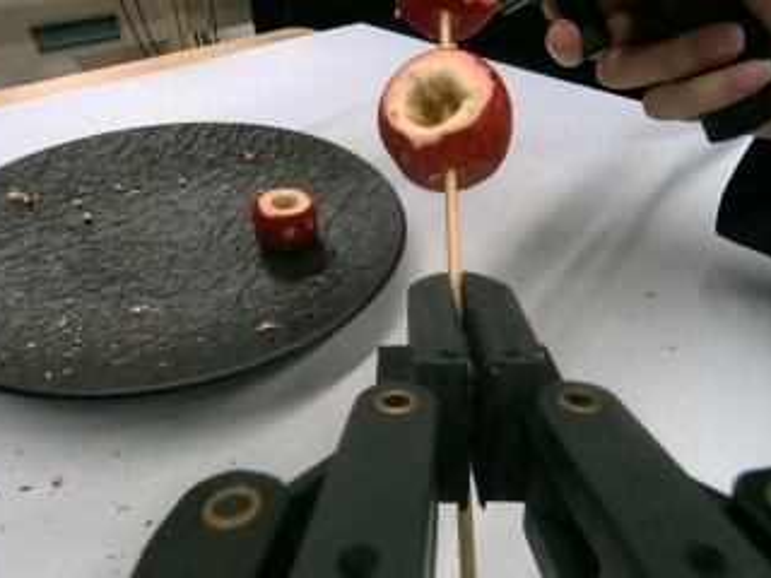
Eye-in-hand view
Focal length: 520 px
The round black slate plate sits 202 millimeters from the camera.
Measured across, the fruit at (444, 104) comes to 26 millimeters.
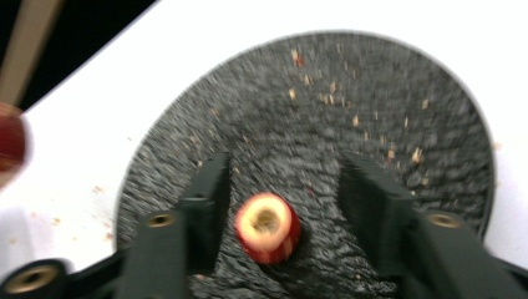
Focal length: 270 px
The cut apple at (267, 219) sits 126 millimeters from the camera.
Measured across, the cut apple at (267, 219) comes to 31 millimeters.
